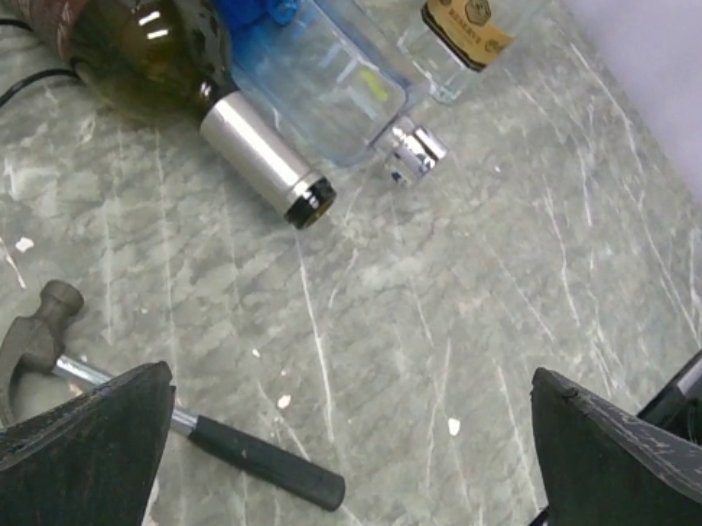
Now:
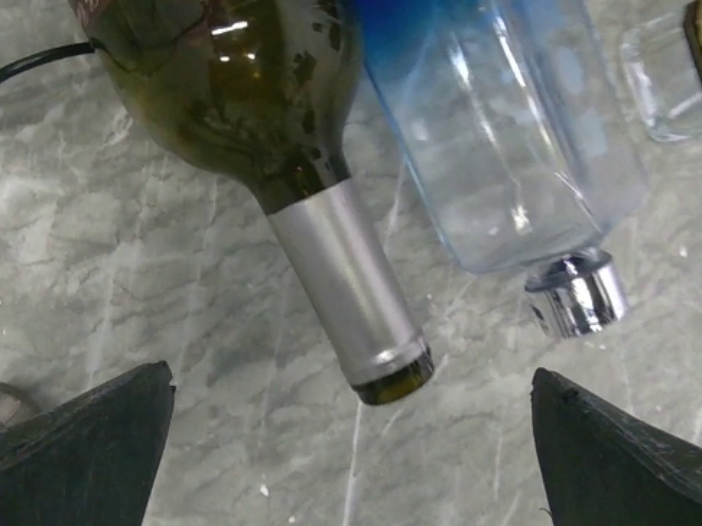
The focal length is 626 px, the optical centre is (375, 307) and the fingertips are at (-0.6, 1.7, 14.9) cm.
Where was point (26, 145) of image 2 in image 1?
[28, 148]
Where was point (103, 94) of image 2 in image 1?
[70, 114]
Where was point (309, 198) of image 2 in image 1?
[218, 103]
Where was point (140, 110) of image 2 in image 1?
[110, 86]
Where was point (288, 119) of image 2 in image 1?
[196, 67]
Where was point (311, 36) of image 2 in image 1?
[199, 21]
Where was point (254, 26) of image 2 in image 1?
[164, 16]
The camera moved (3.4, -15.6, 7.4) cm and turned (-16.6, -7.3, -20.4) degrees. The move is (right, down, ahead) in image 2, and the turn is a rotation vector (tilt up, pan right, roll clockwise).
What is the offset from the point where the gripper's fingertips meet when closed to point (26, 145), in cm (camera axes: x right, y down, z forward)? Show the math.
Same point in image 1: (28, 148)
Lens distortion: small
With the camera's turn undone = (28, 148) rotated by (16.6, 7.3, 20.4) degrees = (197, -162)
Shift in y = -162 - 145 = -307 px
Pixels from centre = -162 - 307 = -469 px
Depth = (focal length · move down - pixels from centre · move ahead) / shift = (626 · (-15.6) - (-469) · 7.4) / (-307) = (-9765.6 - (-3470.6)) / (-307) = -6295 / (-307) = 20.5 cm
Right of the camera = (x - centre x) · depth / focal length = (26 - 375) · 20.5 / 626 = -11.4 cm
Down from the camera = (y - centre y) · depth / focal length = (145 - 307) · 20.5 / 626 = -5.3 cm
Offset = (right, down, depth) - fingertips = (-11.4, -5.3, 20.5) - (-0.6, 1.7, 14.9) = (-10.8, -7.0, 5.6) cm
Would closing now pinch that exact spot? no
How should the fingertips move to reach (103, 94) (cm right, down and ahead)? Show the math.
Same point in image 1: (70, 114)
Lens distortion: small
With the camera's turn undone = (70, 114) rotated by (16.6, 7.3, 20.4) degrees = (249, -190)
Shift in y = -190 - 94 = -284 px
Pixels from centre = -190 - 307 = -497 px
Depth = (focal length · move down - pixels from centre · move ahead) / shift = (626 · (-15.6) - (-497) · 7.4) / (-284) = (-9765.6 - (-3677.8)) / (-284) = -6087.8 / (-284) = 21.4 cm
Right of the camera = (x - centre x) · depth / focal length = (103 - 375) · 21.4 / 626 = -9.3 cm
Down from the camera = (y - centre y) · depth / focal length = (94 - 307) · 21.4 / 626 = -7.3 cm
Offset = (right, down, depth) - fingertips = (-9.3, -7.3, 21.4) - (-0.6, 1.7, 14.9) = (-8.7, -9.0, 6.5) cm
Would closing now pinch that exact spot? no
